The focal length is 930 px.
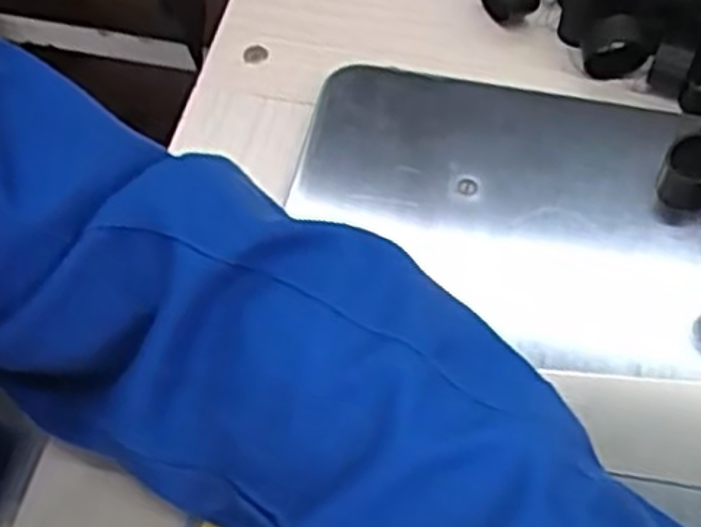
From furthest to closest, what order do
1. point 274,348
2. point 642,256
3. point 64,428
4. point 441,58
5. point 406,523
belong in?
point 441,58, point 642,256, point 64,428, point 274,348, point 406,523

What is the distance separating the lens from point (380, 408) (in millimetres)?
281

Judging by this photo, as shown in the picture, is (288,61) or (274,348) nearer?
(274,348)

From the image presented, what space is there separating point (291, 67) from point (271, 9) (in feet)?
0.136

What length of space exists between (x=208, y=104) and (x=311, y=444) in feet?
0.710

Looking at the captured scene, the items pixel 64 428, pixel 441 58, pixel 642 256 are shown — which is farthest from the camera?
pixel 441 58

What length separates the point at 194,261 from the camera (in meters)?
0.290

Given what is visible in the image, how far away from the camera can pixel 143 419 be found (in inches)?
12.08

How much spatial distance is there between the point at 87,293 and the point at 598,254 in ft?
0.700

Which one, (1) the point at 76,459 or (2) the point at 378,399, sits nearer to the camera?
(2) the point at 378,399

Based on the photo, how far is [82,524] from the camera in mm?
337

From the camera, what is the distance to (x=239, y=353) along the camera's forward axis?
297 millimetres

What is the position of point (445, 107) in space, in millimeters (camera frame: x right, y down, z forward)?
(45, -74, 442)

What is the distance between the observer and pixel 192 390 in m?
0.303

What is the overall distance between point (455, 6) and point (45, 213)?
27.8cm

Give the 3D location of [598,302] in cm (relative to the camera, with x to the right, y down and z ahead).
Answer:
(10.6, 1.6, 39.0)

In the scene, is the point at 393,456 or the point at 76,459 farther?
the point at 76,459

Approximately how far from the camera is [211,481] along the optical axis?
0.311 m

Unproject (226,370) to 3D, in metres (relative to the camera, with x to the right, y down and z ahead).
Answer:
(-0.039, 0.034, 0.299)

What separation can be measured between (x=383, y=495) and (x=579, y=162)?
0.691 ft

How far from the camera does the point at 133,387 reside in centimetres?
30.5

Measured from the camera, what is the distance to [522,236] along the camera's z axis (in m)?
0.405
